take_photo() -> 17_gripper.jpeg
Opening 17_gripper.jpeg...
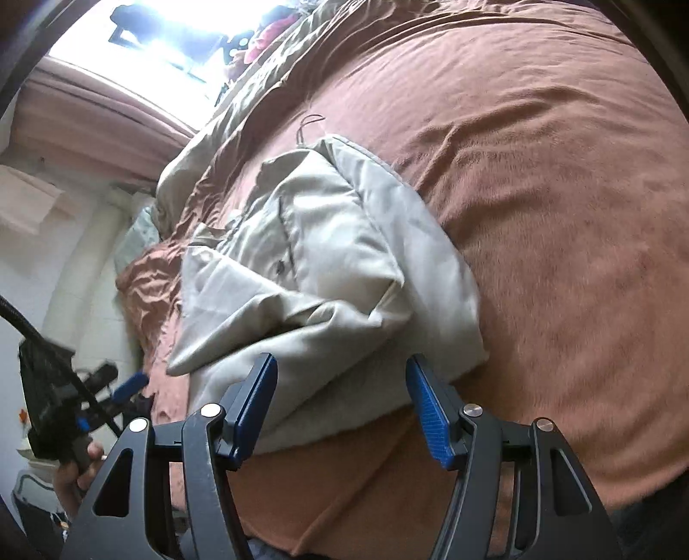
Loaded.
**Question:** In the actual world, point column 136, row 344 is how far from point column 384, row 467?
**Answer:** Approximately 130.4 centimetres

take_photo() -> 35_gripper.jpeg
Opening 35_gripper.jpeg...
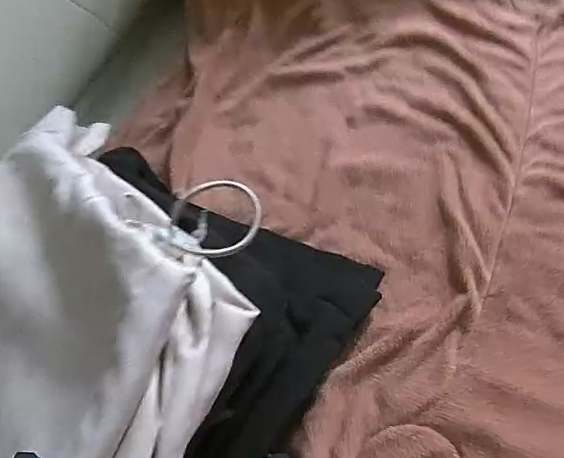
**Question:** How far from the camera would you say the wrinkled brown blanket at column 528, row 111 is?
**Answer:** Approximately 39.7 centimetres

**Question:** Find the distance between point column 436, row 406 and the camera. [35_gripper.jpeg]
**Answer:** Approximately 29.4 centimetres

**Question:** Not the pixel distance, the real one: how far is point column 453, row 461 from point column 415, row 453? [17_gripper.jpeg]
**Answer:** Approximately 7.7 centimetres

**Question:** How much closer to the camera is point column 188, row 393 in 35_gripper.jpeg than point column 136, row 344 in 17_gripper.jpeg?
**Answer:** 70.3 centimetres

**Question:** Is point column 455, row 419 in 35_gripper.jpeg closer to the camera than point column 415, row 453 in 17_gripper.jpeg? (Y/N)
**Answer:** N

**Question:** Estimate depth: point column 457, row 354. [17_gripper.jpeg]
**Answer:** Approximately 11.8 centimetres

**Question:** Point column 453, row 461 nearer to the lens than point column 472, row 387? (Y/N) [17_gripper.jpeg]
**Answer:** Y

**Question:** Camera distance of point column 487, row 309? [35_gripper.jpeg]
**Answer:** Approximately 31.9 centimetres

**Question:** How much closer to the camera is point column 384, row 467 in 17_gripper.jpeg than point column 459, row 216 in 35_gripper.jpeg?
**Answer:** 23.7 centimetres

